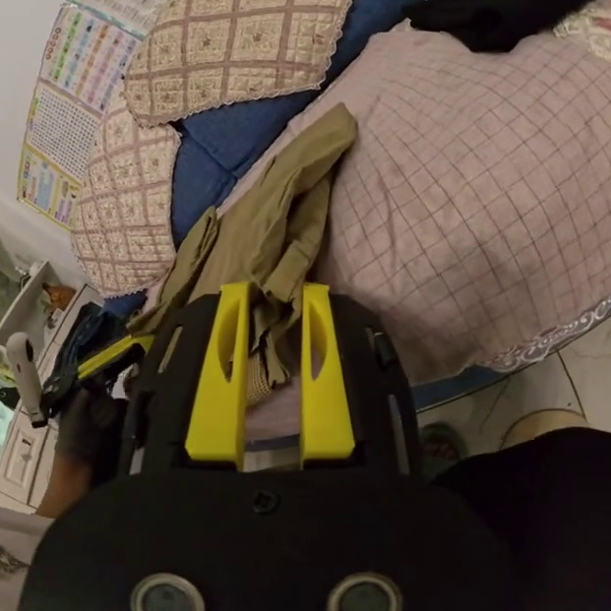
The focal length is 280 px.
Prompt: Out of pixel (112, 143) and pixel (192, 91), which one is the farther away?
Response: Pixel (112, 143).

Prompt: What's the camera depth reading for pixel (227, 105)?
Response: Around 65.0cm.

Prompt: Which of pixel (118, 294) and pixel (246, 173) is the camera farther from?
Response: Pixel (118, 294).

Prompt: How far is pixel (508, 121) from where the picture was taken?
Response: Around 15.8cm.

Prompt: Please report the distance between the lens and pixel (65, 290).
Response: Around 164.7cm.

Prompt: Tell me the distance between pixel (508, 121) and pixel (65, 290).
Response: Around 251.7cm.

